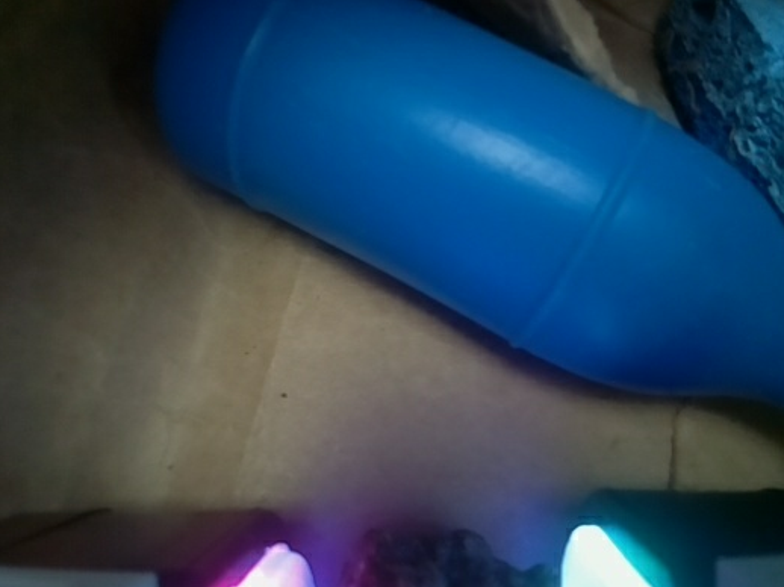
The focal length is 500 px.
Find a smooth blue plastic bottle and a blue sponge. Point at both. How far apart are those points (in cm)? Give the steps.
Smooth blue plastic bottle: at (528, 198), depth ≈ 5.3 cm
Blue sponge: at (760, 82), depth ≈ 6.9 cm
Gap across the image ≈ 4.6 cm
Depth gap = 6.9 - 5.3 = 1.6 cm
Straight-line distance = sqrt(gap across the image^2 + depth gap^2) = sqrt(4.6^2 + 1.6^2) = 4.9 cm
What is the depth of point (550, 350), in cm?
6.2
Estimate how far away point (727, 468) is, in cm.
7.5
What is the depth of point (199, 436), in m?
0.070
